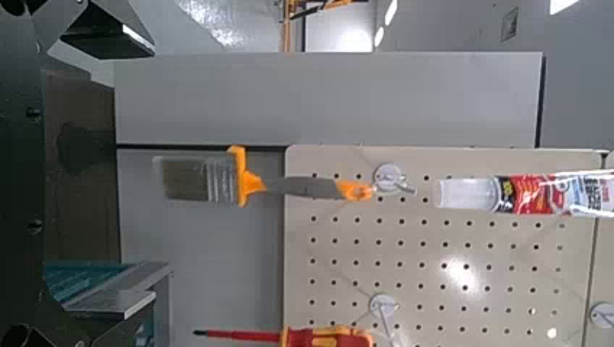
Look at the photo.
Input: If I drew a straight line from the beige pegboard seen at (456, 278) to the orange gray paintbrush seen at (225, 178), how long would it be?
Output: 0.322 m
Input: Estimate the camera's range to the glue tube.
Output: 0.298 m
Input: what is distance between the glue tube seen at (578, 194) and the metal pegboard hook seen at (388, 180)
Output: 0.188 m
